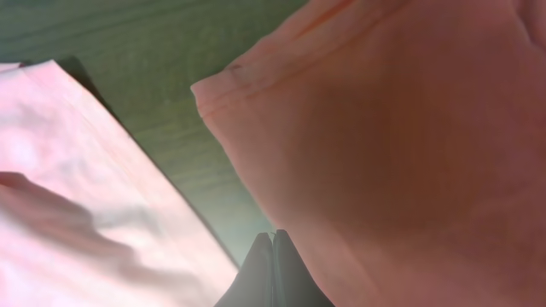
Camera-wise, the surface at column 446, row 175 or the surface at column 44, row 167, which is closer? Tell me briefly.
The closer one is the surface at column 446, row 175.
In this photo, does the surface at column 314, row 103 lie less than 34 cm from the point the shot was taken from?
Yes.
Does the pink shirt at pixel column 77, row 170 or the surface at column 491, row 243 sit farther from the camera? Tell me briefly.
The pink shirt at pixel column 77, row 170, I'd say.
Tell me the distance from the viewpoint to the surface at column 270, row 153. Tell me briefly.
The depth is 15.3 cm.
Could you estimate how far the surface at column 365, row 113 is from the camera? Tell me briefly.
Its depth is about 14.5 cm.
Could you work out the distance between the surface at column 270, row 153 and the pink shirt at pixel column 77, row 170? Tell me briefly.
Straight line: 12.4 cm.
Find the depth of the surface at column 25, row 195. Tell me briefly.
Its depth is about 17.9 cm.
